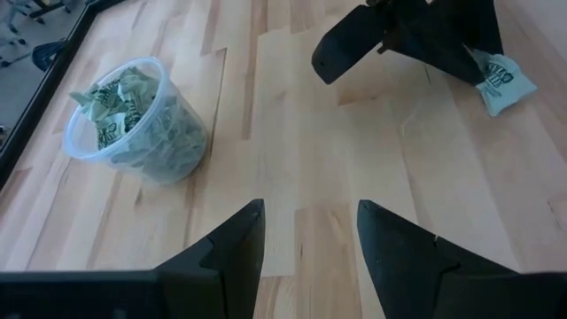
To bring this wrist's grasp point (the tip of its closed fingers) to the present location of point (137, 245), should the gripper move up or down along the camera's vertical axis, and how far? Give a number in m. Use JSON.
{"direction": "down", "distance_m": 0.060}

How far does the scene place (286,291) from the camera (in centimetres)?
19.9

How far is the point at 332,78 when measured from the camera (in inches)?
8.22

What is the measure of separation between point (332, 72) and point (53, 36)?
398.0cm

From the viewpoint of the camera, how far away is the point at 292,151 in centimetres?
25.3

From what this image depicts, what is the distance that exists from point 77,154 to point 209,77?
0.18 meters

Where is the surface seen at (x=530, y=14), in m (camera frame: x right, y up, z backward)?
(0.198, 0.119, -0.230)

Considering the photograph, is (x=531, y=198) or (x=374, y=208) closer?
(x=374, y=208)

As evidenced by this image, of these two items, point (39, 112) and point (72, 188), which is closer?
point (72, 188)

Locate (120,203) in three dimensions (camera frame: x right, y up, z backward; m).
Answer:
(-0.177, -0.044, -0.305)

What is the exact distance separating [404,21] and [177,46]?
339 millimetres

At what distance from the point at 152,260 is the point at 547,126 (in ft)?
1.04

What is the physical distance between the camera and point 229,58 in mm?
357

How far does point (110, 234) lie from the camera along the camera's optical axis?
28.9 centimetres

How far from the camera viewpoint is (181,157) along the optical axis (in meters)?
0.27

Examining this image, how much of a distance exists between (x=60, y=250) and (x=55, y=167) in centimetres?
14.0

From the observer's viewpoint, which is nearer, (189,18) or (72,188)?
(72,188)

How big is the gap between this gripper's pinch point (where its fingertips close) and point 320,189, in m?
0.12

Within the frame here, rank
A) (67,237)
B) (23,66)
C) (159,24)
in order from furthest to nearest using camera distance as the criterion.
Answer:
(23,66)
(159,24)
(67,237)

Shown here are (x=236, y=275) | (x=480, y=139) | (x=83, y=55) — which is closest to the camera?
(x=236, y=275)

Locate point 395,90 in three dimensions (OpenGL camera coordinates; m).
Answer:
(0.093, 0.061, -0.244)

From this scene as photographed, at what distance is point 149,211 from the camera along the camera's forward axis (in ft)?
0.93

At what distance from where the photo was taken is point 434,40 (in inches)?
7.79

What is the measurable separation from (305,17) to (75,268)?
367 millimetres

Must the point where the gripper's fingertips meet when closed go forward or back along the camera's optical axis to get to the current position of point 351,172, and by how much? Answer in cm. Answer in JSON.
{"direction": "forward", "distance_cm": 11.4}

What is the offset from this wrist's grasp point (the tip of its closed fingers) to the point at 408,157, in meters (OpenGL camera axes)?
(0.081, 0.023, -0.102)

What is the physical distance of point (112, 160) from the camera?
0.22 m
